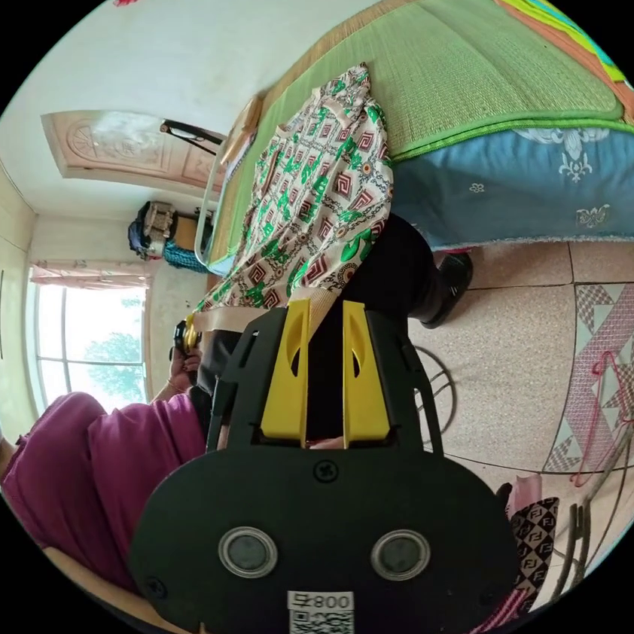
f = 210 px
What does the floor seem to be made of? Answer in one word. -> tile
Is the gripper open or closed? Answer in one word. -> open
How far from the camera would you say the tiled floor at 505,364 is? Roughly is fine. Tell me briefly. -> Looks like 50 cm.
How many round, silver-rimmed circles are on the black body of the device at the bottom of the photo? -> two circles
